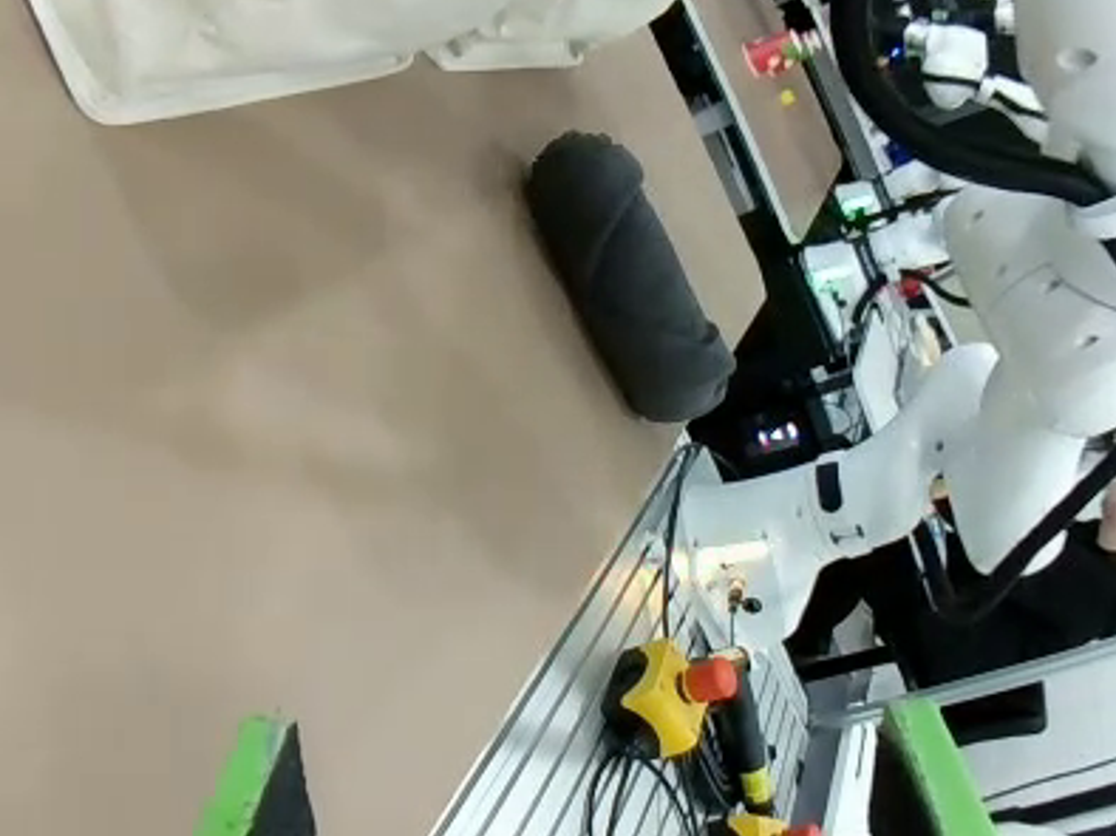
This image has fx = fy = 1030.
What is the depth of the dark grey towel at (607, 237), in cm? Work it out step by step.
Real span ≈ 21.0 cm
Opposite edges: (560, 141), (694, 416)
Span in the image = √((694 − 560)² + (416 − 141)²) = 306 px
Depth = focal length × real span / span in the image = 1030 × 21.0 / 306 = 70.7 cm
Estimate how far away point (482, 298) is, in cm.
59.6
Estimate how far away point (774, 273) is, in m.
2.031
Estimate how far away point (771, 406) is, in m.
2.211
